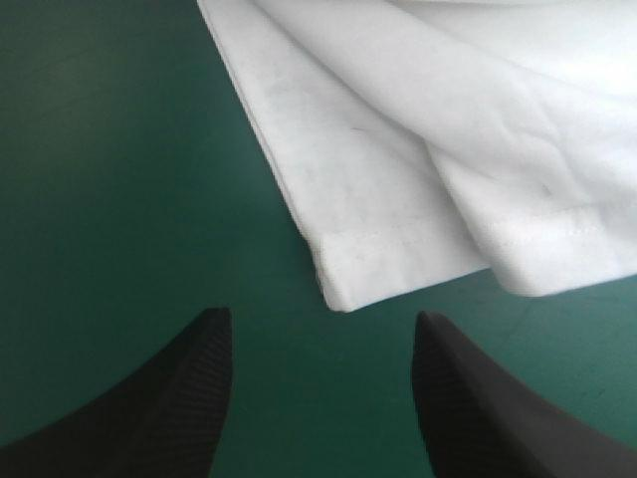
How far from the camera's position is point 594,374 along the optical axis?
0.581ft

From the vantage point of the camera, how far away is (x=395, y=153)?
0.557 ft

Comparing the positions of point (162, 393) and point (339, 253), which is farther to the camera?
point (339, 253)

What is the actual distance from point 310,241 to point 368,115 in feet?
0.16

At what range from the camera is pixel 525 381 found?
7.01 inches

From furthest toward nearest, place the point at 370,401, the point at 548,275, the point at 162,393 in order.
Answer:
the point at 370,401 → the point at 548,275 → the point at 162,393

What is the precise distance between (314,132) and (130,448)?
0.408 ft

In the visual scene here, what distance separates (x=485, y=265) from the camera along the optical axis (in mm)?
173

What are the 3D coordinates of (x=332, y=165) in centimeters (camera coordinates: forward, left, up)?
(17.3, -0.5, 1.8)

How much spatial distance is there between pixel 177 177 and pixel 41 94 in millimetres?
57

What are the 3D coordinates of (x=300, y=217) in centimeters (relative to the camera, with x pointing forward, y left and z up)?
(17.6, 0.6, -0.1)

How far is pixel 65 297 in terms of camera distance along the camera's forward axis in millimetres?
187

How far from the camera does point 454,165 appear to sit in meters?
0.16

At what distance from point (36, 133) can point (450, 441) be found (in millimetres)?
169

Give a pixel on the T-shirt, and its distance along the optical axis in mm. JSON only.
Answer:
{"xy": [338, 284], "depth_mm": 176}

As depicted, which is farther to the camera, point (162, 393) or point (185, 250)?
point (185, 250)

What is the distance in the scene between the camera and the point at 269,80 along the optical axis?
0.17 m

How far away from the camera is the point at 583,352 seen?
0.578 ft
